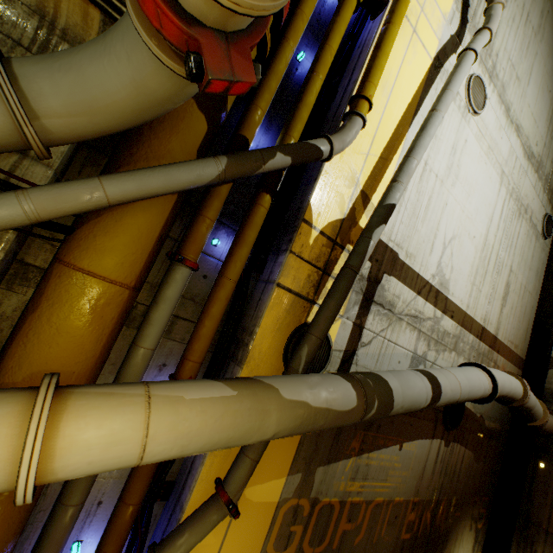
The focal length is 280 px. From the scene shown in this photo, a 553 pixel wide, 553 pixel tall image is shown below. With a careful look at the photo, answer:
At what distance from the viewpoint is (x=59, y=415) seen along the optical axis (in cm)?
148

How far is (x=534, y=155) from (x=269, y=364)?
9881mm

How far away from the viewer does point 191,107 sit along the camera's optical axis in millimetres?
2592

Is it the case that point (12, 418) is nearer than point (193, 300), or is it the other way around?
point (12, 418)

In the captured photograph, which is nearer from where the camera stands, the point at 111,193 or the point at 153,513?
the point at 111,193

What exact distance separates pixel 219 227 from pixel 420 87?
4464mm

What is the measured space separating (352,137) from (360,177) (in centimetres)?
80

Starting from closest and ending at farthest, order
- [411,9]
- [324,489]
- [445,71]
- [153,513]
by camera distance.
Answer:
[153,513] → [324,489] → [411,9] → [445,71]

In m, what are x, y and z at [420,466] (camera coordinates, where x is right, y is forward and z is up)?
(2.93, 5.64, -3.87)

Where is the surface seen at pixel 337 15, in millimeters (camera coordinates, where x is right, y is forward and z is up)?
(861, 3908, 3682)

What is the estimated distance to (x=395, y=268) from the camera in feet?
15.8

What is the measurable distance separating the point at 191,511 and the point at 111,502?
0.89m

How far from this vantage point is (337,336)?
4160 millimetres

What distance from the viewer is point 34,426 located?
135 centimetres

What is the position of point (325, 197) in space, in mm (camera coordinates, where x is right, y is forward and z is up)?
(685, 3877, 1109)

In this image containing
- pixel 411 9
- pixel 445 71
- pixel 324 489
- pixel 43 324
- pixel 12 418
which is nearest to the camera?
pixel 12 418

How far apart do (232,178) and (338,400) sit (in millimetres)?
2363

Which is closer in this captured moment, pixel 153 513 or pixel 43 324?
pixel 43 324

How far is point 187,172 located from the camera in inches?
97.2

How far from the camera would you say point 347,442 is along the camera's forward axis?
14.5ft

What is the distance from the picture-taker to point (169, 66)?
1.42m

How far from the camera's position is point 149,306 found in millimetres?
2891

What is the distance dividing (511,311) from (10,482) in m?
10.2
